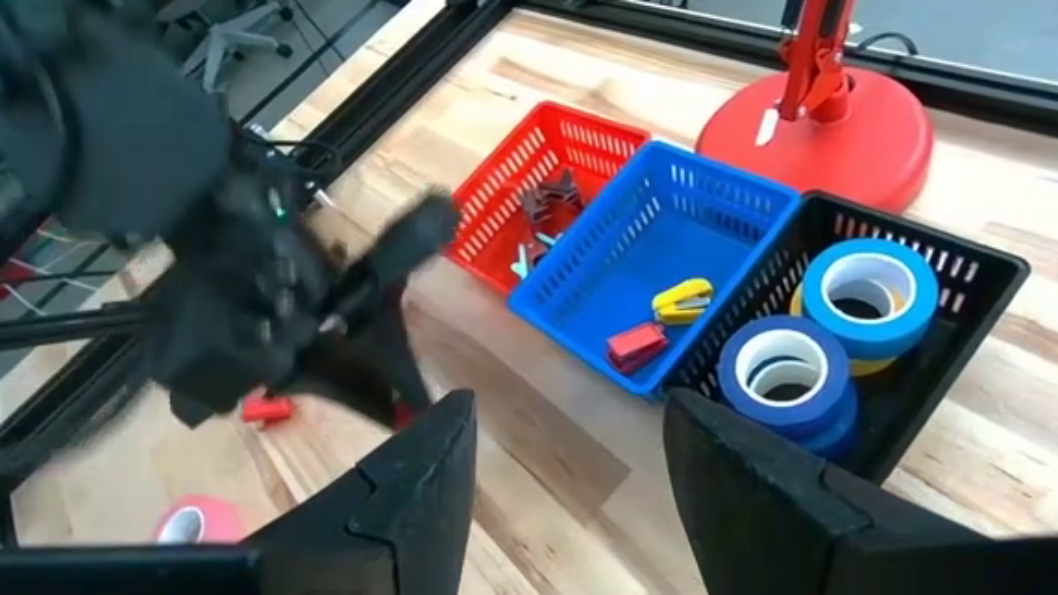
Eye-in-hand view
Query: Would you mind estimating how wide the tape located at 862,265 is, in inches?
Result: Roughly 2.5 in.
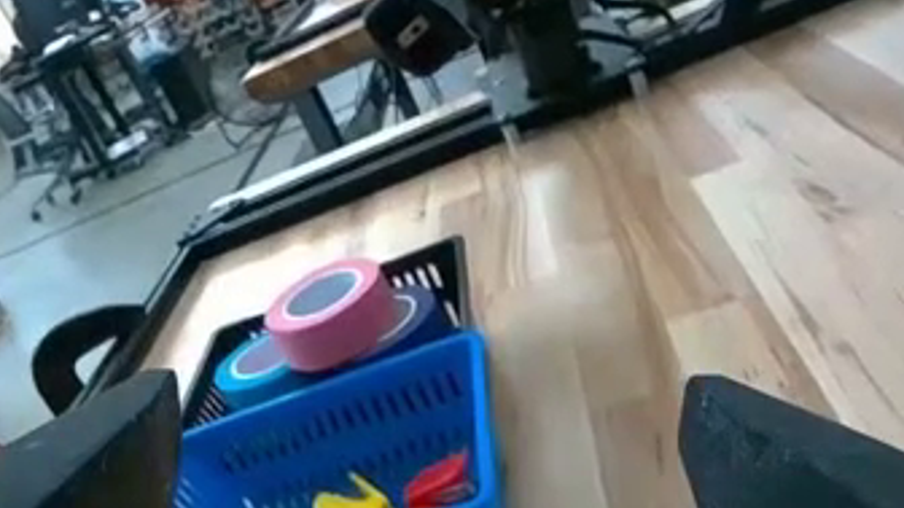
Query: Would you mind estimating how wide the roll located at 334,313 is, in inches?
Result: Roughly 2.4 in.
